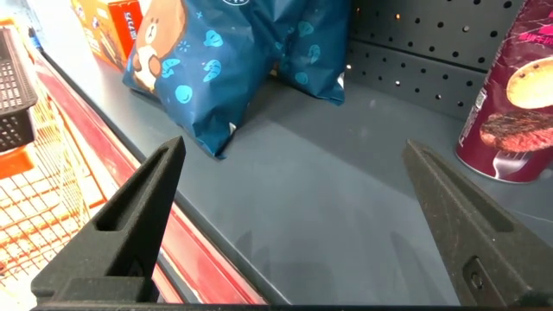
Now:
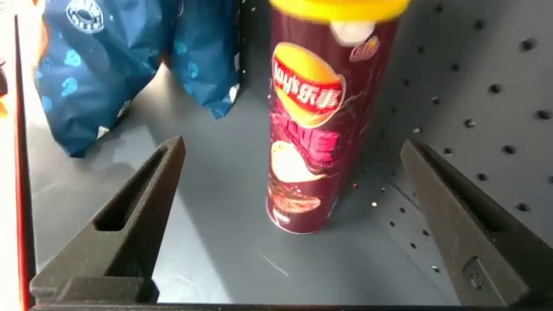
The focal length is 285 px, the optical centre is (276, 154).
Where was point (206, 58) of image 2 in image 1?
[329, 40]
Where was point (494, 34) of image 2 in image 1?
out of view
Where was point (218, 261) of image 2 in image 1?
hidden
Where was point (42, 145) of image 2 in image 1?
hidden
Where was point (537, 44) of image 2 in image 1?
out of view
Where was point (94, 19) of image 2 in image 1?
out of view
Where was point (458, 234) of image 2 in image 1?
on the gripper
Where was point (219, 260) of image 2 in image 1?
hidden
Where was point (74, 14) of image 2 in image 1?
out of view
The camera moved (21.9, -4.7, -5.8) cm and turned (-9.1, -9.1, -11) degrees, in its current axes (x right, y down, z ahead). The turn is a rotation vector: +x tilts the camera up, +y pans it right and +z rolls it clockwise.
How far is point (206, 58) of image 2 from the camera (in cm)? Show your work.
In image 1: (329, 40)
Lens distortion: small
Corrected for the turn = (329, 40) rotated by (9.1, 9.1, 11) degrees = (413, -5)
Disparity in x = 413 - 206 = 207 px
Pixels from centre = 413 - 276 = 137 px
Depth = (focal length * move right - pixels from centre * move ahead) / disparity = (285 * 21.9 - 137 * (-5.8)) / 207 = (6241.5 - (-794.6)) / 207 = 7036.1 / 207 = 34.0 cm
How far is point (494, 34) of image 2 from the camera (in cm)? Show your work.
In image 1: out of view, so can't triangulate
Depth: about 15.3 cm
